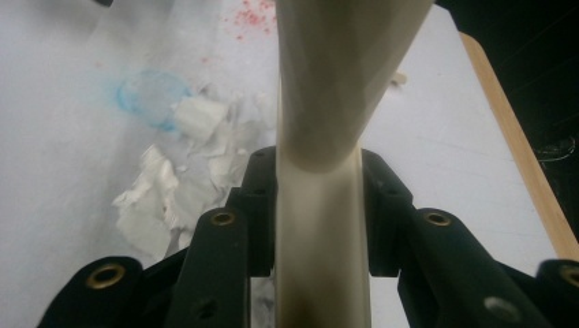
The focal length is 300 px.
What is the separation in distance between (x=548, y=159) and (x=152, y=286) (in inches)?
76.74

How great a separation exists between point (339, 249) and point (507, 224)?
28.9 cm

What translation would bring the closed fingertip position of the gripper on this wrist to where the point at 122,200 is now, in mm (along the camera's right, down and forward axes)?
(-99, 13, 47)

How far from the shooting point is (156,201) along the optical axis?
6.39 inches

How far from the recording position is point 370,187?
86 mm

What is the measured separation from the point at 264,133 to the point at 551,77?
1.35 m

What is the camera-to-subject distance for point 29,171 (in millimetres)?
149

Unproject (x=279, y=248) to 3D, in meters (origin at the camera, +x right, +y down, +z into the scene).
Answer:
(-0.003, 0.023, 0.082)

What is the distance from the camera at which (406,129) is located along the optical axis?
0.29 m

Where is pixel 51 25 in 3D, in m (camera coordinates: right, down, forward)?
(-0.153, -0.089, 0.190)

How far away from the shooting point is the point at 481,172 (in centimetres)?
31.0

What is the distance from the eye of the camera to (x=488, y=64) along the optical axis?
0.48 m

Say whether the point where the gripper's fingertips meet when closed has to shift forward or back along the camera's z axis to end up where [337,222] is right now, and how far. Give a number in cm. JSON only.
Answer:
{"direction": "back", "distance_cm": 2.7}

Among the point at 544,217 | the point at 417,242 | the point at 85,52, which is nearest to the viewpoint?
the point at 417,242

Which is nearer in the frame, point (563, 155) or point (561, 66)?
point (561, 66)

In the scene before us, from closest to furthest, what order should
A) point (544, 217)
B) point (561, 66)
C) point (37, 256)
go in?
point (37, 256)
point (544, 217)
point (561, 66)

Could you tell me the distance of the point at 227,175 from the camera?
19.0 cm

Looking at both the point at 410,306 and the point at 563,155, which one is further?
the point at 563,155

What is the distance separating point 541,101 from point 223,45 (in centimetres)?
144.4

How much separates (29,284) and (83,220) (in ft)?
0.11

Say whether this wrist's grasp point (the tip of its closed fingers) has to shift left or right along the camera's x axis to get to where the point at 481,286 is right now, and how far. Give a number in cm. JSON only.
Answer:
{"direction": "right", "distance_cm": 2.5}

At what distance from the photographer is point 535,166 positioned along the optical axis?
0.40 metres

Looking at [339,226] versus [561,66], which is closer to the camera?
[339,226]

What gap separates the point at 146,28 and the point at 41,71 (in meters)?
0.08

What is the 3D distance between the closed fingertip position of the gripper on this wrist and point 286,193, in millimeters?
25

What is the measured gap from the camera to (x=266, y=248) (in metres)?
0.08

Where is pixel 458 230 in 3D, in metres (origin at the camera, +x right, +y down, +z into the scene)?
(0.039, 0.015, 0.067)
